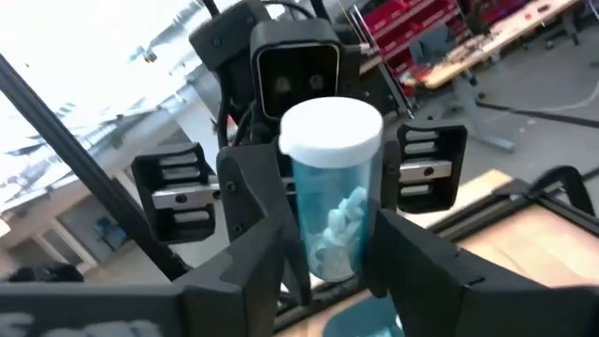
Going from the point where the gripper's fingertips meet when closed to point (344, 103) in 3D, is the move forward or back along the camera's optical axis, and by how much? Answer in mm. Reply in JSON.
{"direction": "back", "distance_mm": 21}

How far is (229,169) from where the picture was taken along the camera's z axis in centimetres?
14.7

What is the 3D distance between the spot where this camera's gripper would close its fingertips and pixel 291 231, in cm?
1.4

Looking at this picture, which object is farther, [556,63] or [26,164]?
[26,164]

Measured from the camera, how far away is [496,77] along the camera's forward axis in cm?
366.2

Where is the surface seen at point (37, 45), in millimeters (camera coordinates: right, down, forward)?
(-2614, -1240, 2977)

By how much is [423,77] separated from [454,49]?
528 millimetres

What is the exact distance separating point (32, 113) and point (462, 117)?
3425 millimetres

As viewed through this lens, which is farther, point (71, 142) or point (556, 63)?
point (556, 63)

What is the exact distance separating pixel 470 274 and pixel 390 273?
3.4 centimetres

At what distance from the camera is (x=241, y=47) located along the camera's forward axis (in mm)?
209

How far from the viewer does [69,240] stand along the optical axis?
4.38 meters

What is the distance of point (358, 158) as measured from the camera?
0.256 feet

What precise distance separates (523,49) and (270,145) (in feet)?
16.54

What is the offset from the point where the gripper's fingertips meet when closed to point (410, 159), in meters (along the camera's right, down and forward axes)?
(0.056, -0.025, 0.073)

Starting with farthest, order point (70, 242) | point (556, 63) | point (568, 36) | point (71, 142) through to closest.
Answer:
point (70, 242) → point (568, 36) → point (556, 63) → point (71, 142)

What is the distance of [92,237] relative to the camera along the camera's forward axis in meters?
4.46

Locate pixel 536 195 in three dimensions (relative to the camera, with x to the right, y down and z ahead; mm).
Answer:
(452, 48, 573)

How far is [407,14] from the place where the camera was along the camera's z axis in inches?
152.80

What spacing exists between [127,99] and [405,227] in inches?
189.40

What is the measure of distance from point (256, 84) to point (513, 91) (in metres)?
3.68

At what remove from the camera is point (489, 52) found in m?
2.03

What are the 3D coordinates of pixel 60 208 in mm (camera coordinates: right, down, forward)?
(-3426, 545, 4262)

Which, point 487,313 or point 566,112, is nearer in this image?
point 487,313

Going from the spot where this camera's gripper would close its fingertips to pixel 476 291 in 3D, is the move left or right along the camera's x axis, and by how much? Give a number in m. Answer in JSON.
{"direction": "right", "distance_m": 0.022}

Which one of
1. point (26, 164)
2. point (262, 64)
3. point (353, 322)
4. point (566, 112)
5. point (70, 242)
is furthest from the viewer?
point (70, 242)

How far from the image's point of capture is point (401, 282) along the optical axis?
3.38 inches
